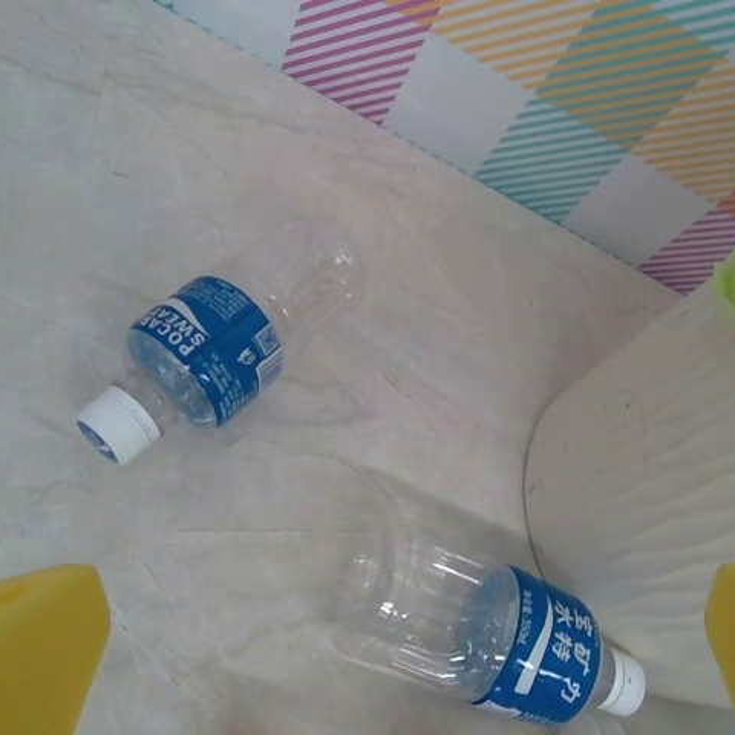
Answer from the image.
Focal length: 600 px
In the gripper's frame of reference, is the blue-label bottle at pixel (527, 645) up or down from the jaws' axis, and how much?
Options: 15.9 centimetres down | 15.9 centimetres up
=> 15.9 centimetres down
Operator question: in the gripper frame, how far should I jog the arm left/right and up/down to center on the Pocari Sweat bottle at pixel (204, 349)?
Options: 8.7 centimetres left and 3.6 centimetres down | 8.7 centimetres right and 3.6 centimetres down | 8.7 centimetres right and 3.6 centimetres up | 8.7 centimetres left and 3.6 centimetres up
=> 8.7 centimetres left and 3.6 centimetres down
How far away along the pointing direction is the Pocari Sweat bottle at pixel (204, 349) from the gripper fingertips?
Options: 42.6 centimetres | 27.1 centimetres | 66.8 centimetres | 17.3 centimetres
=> 17.3 centimetres
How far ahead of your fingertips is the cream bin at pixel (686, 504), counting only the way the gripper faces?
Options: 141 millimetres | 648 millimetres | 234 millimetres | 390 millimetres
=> 141 millimetres
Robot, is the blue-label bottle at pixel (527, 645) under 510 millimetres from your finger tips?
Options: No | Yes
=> Yes
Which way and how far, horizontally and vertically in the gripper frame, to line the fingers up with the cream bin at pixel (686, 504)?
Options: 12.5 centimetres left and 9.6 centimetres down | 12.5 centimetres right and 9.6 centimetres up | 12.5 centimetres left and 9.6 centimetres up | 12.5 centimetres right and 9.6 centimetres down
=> 12.5 centimetres right and 9.6 centimetres down
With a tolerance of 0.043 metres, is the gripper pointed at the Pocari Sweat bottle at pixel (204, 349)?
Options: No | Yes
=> No
